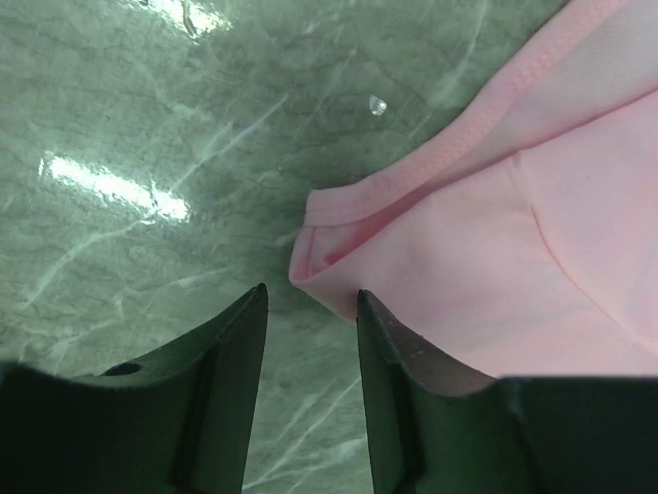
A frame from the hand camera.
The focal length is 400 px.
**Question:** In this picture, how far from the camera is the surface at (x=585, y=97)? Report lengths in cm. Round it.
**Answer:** 16 centimetres.

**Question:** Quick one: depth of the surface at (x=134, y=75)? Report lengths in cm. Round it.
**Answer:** 13 centimetres.

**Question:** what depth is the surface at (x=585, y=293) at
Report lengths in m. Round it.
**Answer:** 0.19 metres.

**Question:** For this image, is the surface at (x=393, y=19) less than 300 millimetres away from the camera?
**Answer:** Yep.

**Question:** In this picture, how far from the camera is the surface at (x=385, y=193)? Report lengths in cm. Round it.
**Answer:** 16 centimetres.

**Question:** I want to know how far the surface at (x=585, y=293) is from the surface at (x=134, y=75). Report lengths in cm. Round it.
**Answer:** 21 centimetres.

